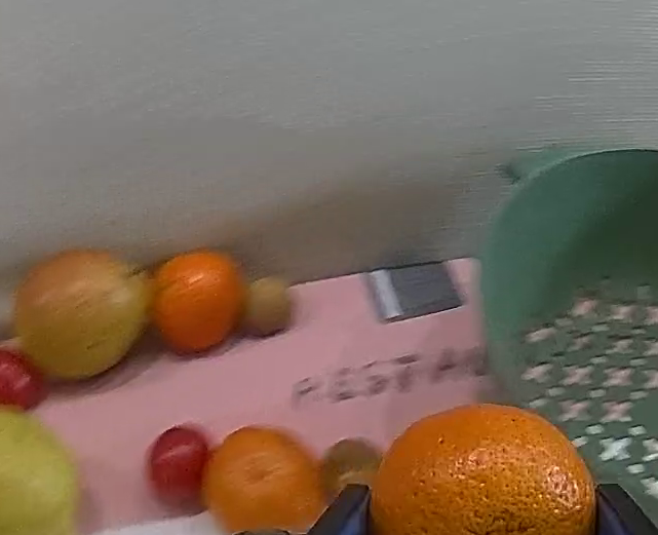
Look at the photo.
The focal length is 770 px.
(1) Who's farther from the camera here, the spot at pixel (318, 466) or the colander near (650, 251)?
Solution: the colander near (650, 251)
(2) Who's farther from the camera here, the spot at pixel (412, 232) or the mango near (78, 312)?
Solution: the spot at pixel (412, 232)
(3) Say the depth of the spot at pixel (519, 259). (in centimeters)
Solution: 31.5cm
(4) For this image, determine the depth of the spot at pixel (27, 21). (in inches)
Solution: 11.6in
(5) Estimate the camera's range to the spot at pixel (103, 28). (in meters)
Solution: 0.301m
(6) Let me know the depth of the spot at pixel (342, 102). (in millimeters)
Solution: 335mm
